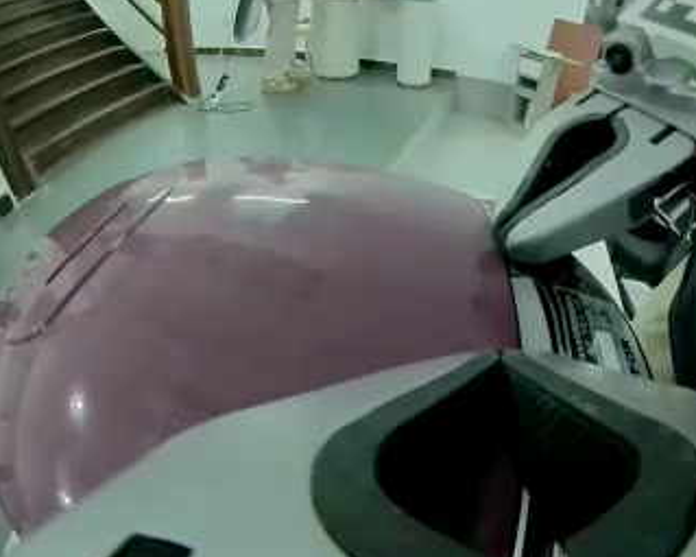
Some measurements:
how far the spot at pixel (x=393, y=7) from the spot at pixel (x=616, y=167)
[cm] Tell me briefly. Estimated: 315cm.
Measure the spot at pixel (x=345, y=84) to the spot at pixel (x=616, y=228), straight line. [cm] Answer in a sentence. It's about 289cm.
what is distance of the spot at pixel (x=585, y=42) to the camera
[cm] Answer in a sentence. It's 167cm away.
Please tell me the depth of the spot at pixel (x=345, y=84) as seen from the camera. [cm] Tell me briefly. 254cm or so.
Say which is nearer to the lens: the spot at pixel (x=393, y=7) or the spot at pixel (x=616, y=228). Answer in a sentence. The spot at pixel (x=616, y=228) is the nearer one.
Tell me the distance between the camera and the spot at pixel (x=616, y=167). [cm] Tell me briefly. 11cm from the camera.
